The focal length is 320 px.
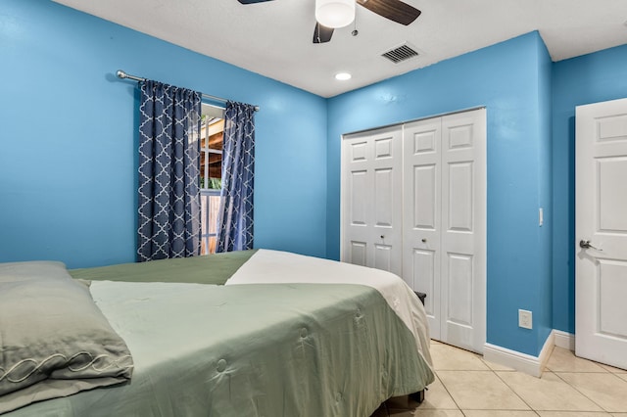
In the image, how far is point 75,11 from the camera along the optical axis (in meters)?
2.12

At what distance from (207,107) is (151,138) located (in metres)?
0.68

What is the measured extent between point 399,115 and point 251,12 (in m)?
1.65

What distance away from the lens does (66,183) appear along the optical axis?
2.08 metres

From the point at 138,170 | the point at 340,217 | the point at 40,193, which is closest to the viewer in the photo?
the point at 40,193

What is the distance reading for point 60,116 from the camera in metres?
2.06

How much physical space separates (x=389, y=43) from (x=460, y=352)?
259 centimetres

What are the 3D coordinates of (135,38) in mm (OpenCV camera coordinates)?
(-1320, -1262, 2359)

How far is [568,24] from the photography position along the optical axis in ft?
7.35

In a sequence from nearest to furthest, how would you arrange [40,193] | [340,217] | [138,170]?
[40,193], [138,170], [340,217]

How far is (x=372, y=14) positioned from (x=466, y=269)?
6.90 ft

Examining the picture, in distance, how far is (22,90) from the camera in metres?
1.93

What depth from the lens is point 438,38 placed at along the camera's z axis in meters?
2.46

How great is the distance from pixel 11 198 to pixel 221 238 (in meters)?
1.41

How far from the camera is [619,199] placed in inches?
94.2

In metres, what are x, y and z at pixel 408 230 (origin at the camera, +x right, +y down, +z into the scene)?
(0.91, 0.21, 3.07)

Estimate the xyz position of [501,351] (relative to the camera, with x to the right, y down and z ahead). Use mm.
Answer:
(1444, 1104, 2445)

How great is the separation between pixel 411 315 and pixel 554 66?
2647mm

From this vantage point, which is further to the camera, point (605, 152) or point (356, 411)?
point (605, 152)

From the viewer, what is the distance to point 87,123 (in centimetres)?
217

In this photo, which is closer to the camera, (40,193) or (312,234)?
(40,193)

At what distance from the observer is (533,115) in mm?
2324

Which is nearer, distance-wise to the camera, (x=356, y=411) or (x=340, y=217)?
(x=356, y=411)
